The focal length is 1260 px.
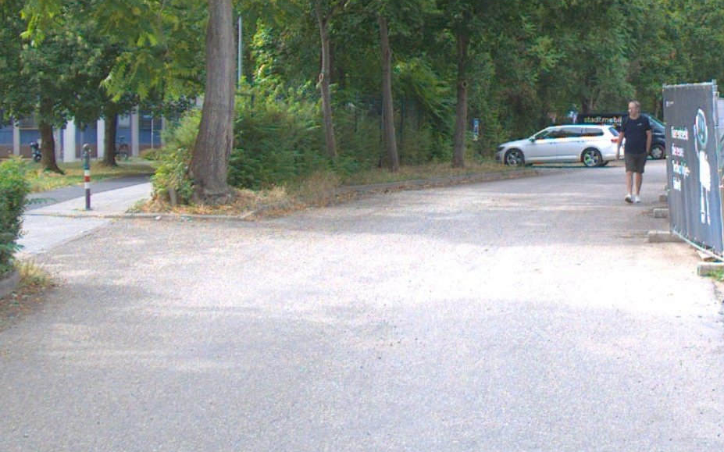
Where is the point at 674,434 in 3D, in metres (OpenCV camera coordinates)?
(1.60, 1.02, 6.39)

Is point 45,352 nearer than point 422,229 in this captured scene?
Yes

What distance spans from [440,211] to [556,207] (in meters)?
2.31

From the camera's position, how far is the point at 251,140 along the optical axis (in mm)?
23397

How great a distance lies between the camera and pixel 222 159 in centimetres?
2050

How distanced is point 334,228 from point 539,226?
9.99ft

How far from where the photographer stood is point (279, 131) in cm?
2458

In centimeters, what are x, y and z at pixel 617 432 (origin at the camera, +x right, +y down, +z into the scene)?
(132, 102, 650)

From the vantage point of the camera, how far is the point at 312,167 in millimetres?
25663

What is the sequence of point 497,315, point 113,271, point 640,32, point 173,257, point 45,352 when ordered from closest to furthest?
point 45,352
point 497,315
point 113,271
point 173,257
point 640,32

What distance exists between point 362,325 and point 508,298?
1.92 meters

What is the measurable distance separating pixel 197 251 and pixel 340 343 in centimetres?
667

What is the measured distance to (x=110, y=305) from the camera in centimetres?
1095

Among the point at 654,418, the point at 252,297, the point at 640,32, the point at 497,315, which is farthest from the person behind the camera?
the point at 640,32

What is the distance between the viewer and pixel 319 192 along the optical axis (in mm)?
23864

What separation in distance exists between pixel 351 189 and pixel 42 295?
14.8m

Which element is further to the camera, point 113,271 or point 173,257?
point 173,257

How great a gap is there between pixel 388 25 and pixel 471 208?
10.5 meters

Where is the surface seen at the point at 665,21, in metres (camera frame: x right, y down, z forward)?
(16.26, -10.45, 66.03)

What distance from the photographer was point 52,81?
34237 mm

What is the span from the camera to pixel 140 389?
755 cm

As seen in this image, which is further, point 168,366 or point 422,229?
point 422,229

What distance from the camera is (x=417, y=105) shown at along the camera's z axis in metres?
40.9
